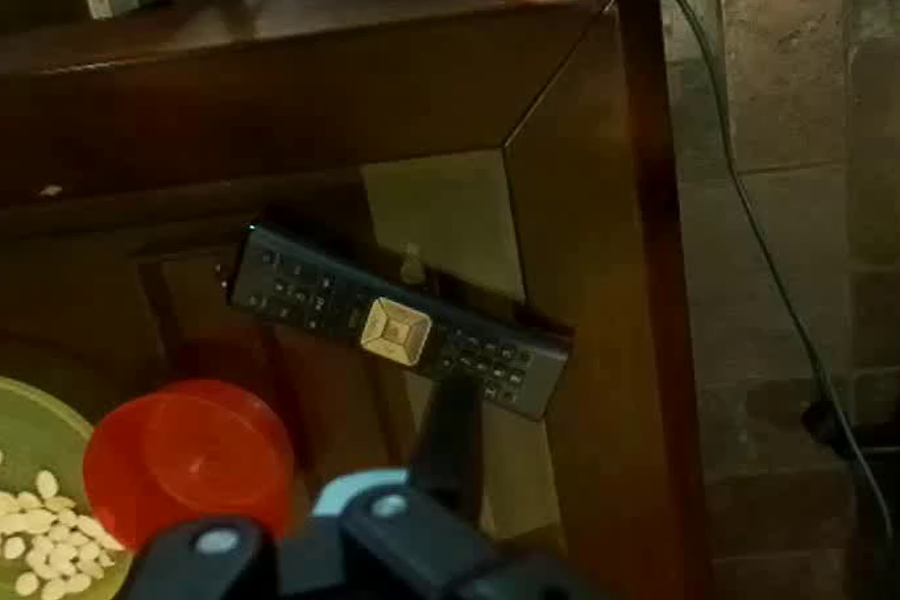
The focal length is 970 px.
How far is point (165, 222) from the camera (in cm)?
55.4
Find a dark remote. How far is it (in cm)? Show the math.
Position in the image: (399, 329)
Edge pixels: (239, 261), (555, 381)
Span in pixels = √((555 − 239)² + (381 − 261)²) = 338 px
Real span ≈ 18.3 cm
Depth = focal length × real span / span in pixels = 970 × 18.3 / 338 = 52.5 cm
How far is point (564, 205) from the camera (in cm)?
52.6
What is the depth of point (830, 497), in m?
1.546
